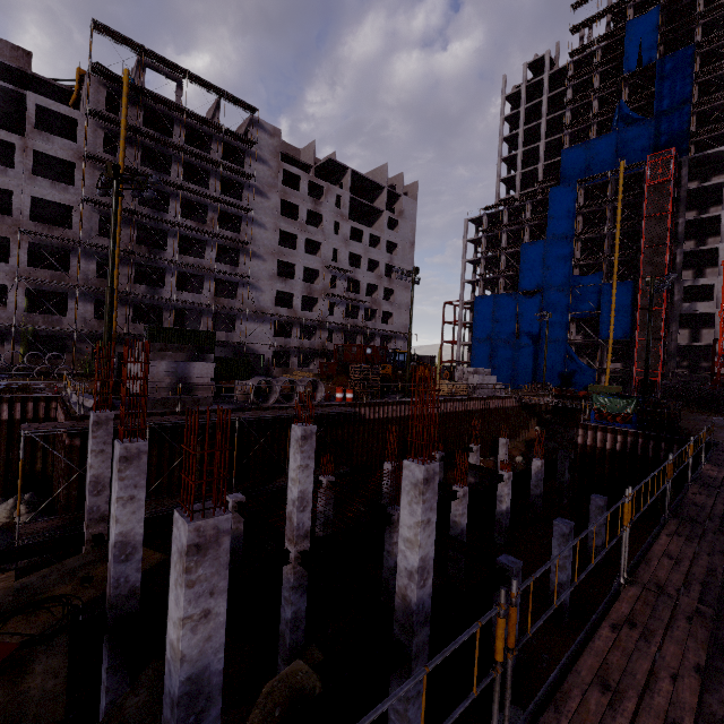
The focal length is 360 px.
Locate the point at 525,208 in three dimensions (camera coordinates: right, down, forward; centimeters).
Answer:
(2889, -2709, 6397)

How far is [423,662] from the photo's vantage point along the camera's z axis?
8461 millimetres

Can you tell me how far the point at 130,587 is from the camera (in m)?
8.74

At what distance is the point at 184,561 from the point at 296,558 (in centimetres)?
812

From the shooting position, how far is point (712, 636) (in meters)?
10.1

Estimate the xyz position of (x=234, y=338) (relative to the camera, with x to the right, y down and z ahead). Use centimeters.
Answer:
(-1556, -283, 4425)

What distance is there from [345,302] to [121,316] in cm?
2940

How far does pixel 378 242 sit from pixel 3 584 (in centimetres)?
5949

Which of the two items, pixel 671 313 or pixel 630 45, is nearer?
pixel 671 313

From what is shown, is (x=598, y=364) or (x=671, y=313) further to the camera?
(x=598, y=364)

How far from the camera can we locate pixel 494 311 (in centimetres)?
6319

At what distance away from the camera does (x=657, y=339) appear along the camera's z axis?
47.9 metres

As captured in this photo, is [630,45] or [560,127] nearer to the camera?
[630,45]

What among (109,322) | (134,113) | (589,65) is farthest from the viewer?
(589,65)

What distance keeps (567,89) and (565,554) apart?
253ft

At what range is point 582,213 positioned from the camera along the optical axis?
5544 cm

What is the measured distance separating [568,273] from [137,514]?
201 ft

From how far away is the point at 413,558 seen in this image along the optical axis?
8250 millimetres

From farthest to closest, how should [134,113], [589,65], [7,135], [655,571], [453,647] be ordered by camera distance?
1. [589,65]
2. [134,113]
3. [7,135]
4. [655,571]
5. [453,647]

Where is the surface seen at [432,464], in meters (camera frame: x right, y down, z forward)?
(1.63, 2.37, 8.37)

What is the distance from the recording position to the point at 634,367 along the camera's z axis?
47.4 m

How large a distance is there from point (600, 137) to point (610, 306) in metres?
27.4

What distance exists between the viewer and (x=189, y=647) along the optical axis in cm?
486
